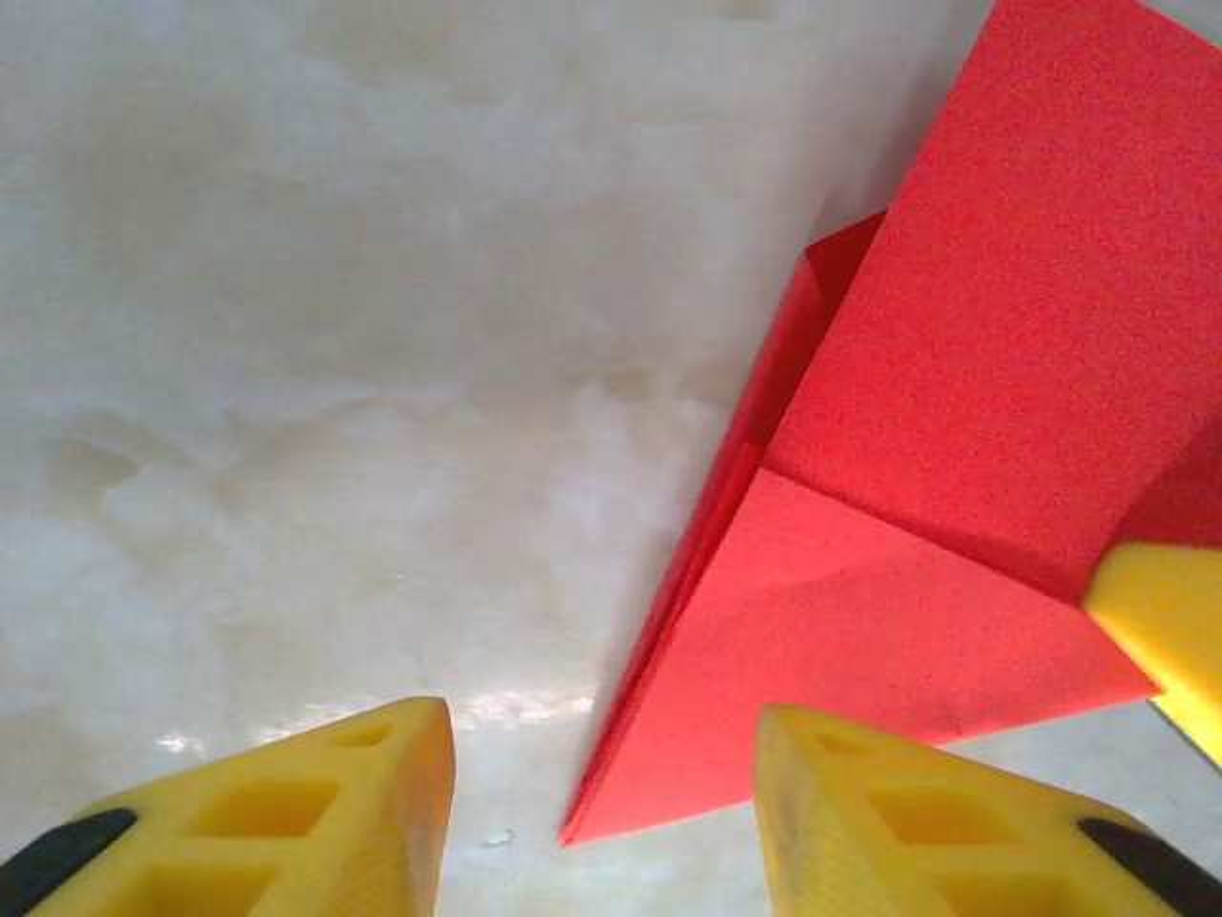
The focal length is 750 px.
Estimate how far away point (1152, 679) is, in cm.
13.6
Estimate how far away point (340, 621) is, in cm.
14.5
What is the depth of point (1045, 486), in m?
0.142
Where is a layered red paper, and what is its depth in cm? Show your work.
Pixel: (982, 402)
Edges: (751, 380), (1127, 540)
Span in pixels = √((1127 - 751)² + (540 - 380)²) = 409 px
True span ≈ 7.9 cm
Depth = focal length × true span / span in pixels = 750 × 7.9 / 409 = 14.5 cm
